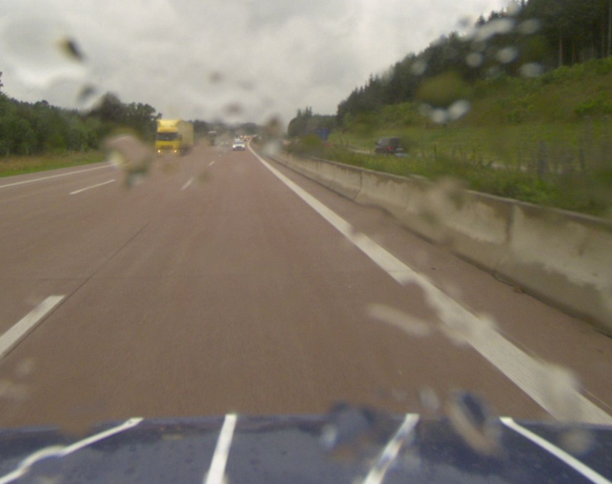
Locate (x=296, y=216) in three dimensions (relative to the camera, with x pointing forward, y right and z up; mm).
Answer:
(11643, -310, 585)

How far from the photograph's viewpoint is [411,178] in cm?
1032

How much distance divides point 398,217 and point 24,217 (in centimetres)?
825

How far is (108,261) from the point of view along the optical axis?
7511 mm

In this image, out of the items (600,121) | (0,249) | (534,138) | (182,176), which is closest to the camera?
(0,249)

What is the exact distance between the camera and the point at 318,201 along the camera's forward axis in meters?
14.3

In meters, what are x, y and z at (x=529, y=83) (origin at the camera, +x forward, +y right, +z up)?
(76.97, 30.14, 22.40)

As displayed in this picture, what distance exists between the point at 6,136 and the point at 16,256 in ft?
185

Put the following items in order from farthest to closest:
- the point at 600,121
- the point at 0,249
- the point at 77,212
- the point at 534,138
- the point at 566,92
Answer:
the point at 566,92 → the point at 534,138 → the point at 600,121 → the point at 77,212 → the point at 0,249

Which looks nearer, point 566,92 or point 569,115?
point 569,115

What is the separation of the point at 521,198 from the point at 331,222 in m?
4.40

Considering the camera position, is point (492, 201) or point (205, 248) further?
point (205, 248)

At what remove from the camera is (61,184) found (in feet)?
69.3

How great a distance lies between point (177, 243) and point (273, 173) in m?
16.8

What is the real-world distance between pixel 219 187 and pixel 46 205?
6.00 metres

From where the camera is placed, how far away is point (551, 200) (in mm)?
6192

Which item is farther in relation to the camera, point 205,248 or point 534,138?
point 534,138

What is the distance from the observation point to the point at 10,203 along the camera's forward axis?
14.6 metres

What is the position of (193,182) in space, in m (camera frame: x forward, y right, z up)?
(21.11, -4.67, 2.44)

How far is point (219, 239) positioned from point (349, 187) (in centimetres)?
592

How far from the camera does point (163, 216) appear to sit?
38.5 feet

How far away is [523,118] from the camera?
6445cm

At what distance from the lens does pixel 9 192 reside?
59.1ft
